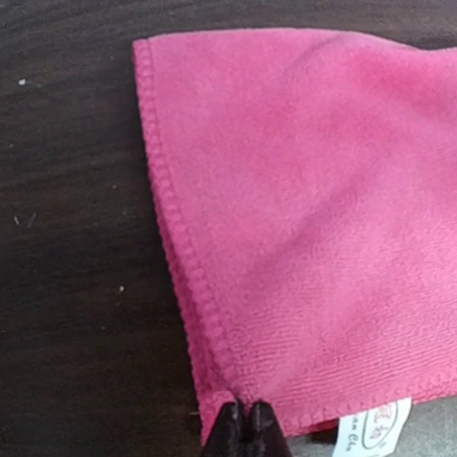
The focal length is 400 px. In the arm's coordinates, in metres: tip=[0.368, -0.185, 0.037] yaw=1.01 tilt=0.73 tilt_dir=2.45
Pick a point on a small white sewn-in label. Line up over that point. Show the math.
Small white sewn-in label: pixel (368, 433)
Where the gripper would land: (236, 402)
Offset right in the picture ≈ 0.041 m
Offset up in the picture ≈ -0.011 m
Picture right, in the arm's axes = (cos(yaw), sin(yaw)) = (cos(1.01), sin(1.01)) = (0.532, 0.847)
Picture up, in the arm's axes = (-sin(yaw), cos(yaw)) = (-0.847, 0.532)
Move = offset right · picture right + offset up · picture up = 0.041 · (0.532, 0.847) + (-0.011) · (-0.847, 0.532) = (0.031, 0.029) m
Goal = tip + move = (0.368, -0.185) + (0.031, 0.029) = (0.399, -0.156) m
Length of the move = √(0.031² + 0.029²) = 0.042 m
Already lined up (within 0.02 m)? 0.042 ≥ 0.02, so no
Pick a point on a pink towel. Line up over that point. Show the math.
Pink towel: pixel (388, 214)
Where the gripper would land: (236, 402)
Offset right in the picture ≈ 0.050 m
Offset up in the picture ≈ 0.061 m
Picture right, in the arm's axes = (cos(yaw), sin(yaw)) = (cos(1.01), sin(1.01)) = (0.532, 0.847)
Picture up, in the arm's axes = (-sin(yaw), cos(yaw)) = (-0.847, 0.532)
Move = offset right · picture right + offset up · picture up = 0.050 · (0.532, 0.847) + 0.061 · (-0.847, 0.532) = (-0.025, 0.075) m
Goal = tip + move = (0.368, -0.185) + (-0.025, 0.075) = (0.343, -0.110) m
Length of the move = √((-0.025)² + 0.075²) = 0.079 m
Already lined up (within 0.02 m)? 0.079 ≥ 0.02, so no
